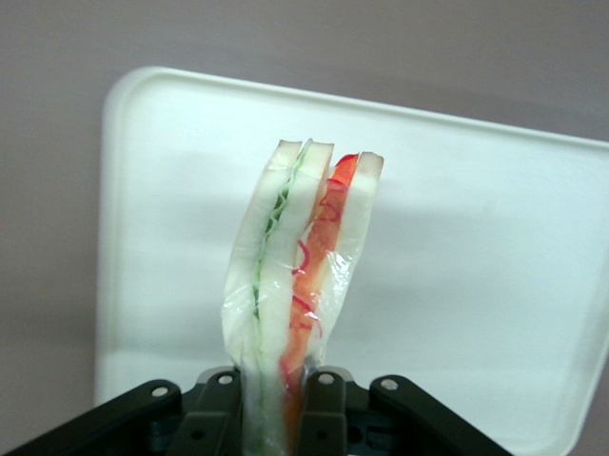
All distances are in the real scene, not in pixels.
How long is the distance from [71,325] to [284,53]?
0.241 m

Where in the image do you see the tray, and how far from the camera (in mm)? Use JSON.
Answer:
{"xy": [476, 275], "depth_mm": 283}

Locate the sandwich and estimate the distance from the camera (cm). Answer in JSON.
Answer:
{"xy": [300, 275], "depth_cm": 12.6}

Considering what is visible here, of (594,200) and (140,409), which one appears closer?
(140,409)

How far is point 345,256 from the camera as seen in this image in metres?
0.129

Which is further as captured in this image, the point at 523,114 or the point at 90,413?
the point at 523,114

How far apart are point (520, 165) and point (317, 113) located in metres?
0.153

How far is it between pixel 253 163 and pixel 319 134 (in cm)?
4.8

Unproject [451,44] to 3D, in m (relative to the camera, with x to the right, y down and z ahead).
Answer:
(0.096, -0.125, 0.243)

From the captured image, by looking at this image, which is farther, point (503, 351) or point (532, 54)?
point (503, 351)

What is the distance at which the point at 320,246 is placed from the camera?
0.128m

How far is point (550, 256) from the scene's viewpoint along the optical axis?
0.285m

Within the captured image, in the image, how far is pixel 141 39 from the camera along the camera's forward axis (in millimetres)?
227

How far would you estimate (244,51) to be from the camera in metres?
0.233

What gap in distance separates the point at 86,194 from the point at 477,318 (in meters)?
0.301

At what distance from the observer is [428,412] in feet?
0.326

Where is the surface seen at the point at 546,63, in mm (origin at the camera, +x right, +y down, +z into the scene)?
(164, -116, 251)

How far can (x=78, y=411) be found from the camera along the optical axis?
280 millimetres

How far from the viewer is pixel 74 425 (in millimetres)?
97
